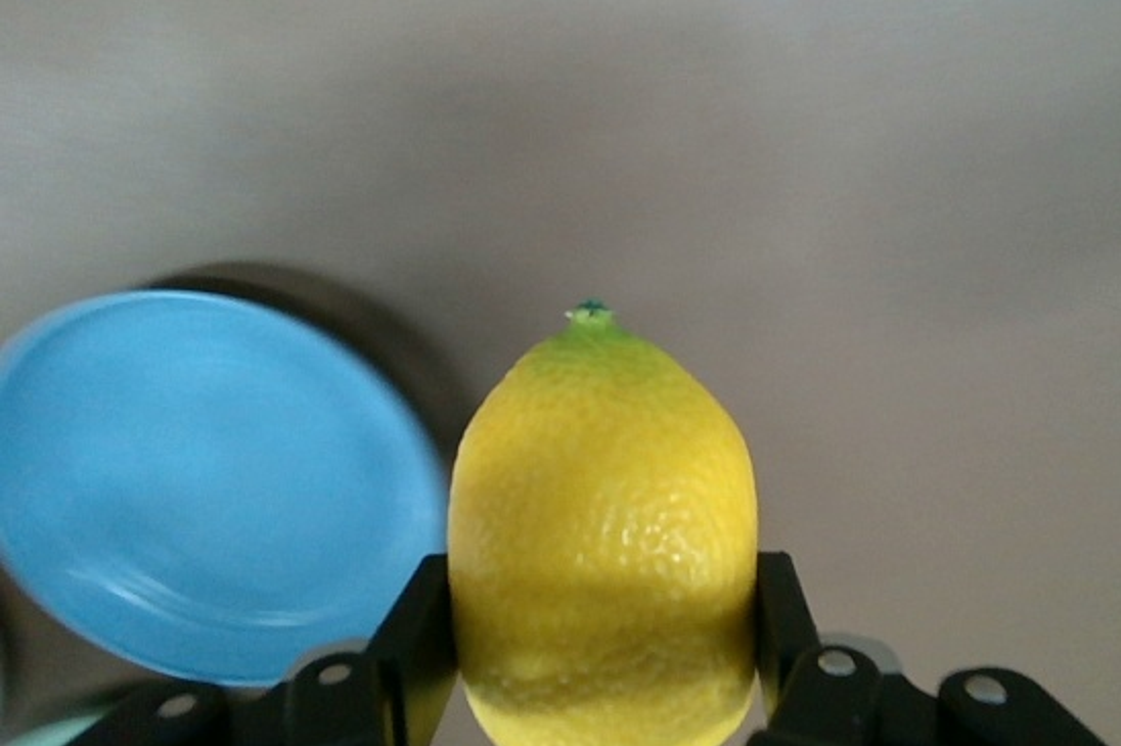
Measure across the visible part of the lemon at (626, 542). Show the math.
True size ≈ 5.7 cm
Opposite edges: (449, 542), (755, 542)
Size in pixels = 755 − 449 = 306 px
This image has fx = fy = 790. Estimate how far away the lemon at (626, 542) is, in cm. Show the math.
Depth = focal length × true size / size in pixels = 790 × 5.7 / 306 = 14.7 cm
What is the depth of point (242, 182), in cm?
31.5
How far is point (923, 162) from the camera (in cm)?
31.2
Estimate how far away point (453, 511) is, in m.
0.150
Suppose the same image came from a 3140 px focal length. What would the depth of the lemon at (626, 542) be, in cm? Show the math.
Depth = focal length × true size / size in pixels = 3140 × 5.7 / 306 = 58.5 cm
